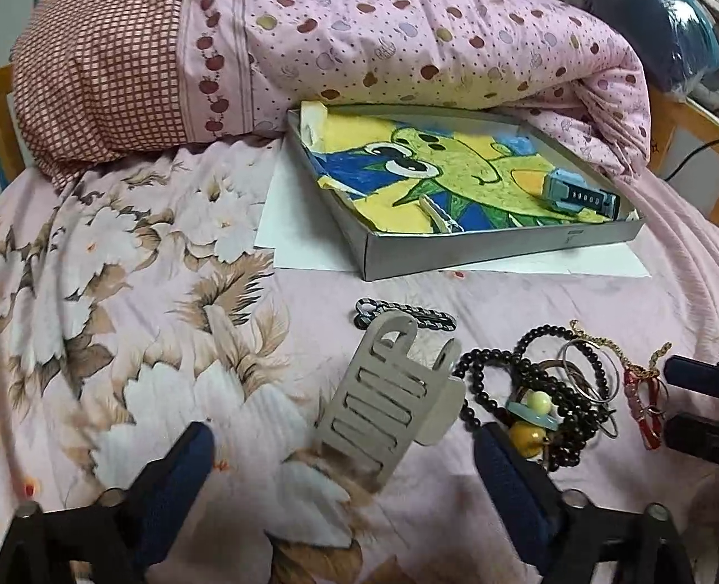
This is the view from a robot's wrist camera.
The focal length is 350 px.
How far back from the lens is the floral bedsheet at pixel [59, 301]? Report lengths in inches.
6.2 inches.

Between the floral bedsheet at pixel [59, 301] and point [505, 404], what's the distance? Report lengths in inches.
10.5 inches.

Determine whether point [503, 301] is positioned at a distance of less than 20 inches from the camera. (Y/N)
Y.

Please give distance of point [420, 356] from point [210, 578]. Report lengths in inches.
5.5 inches.

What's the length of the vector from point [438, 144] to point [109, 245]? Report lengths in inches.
14.1 inches.

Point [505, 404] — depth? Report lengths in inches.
6.0 inches.

